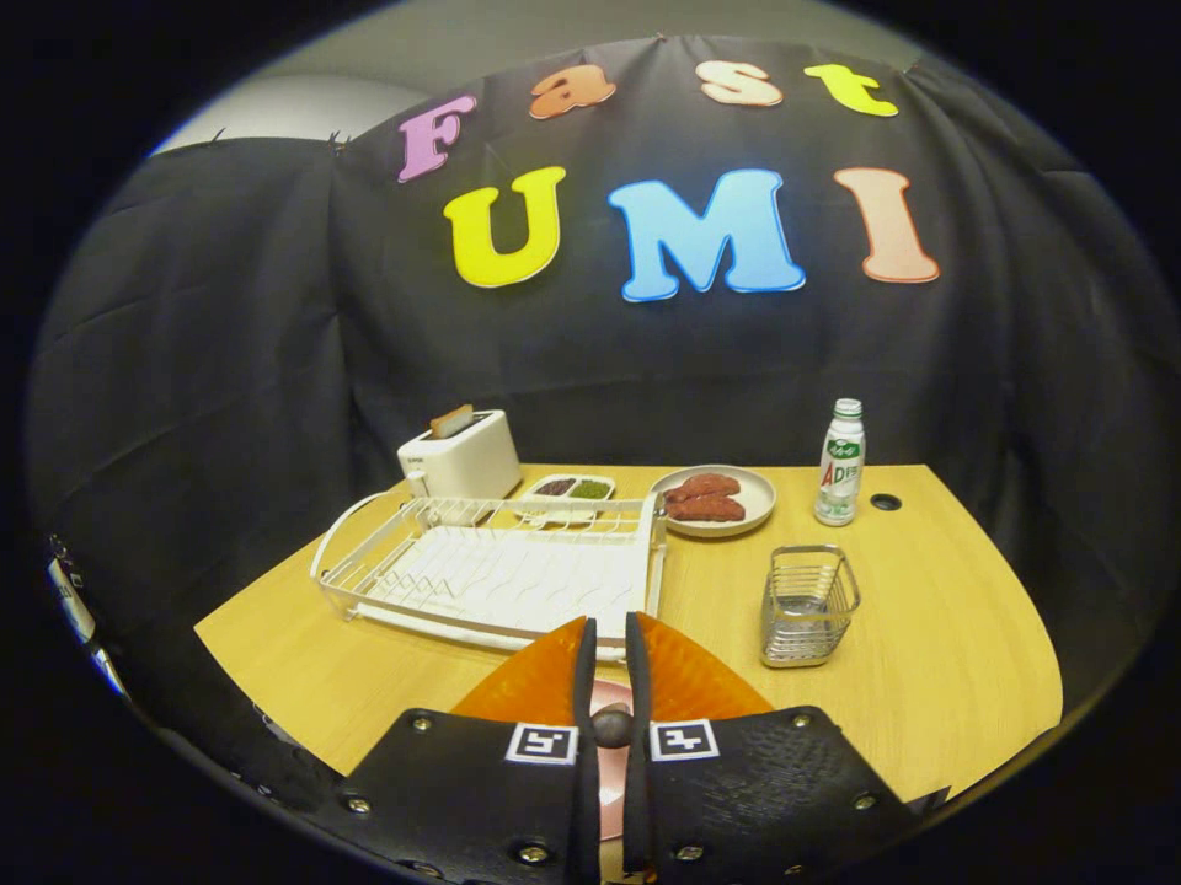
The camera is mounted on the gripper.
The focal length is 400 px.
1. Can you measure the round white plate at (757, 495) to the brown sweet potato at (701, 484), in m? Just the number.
0.092
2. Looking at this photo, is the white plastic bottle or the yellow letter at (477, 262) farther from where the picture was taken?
yellow letter
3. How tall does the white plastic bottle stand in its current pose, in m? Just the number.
0.187
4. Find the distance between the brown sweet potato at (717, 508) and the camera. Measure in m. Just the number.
0.561
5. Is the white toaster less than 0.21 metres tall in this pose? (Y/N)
Y
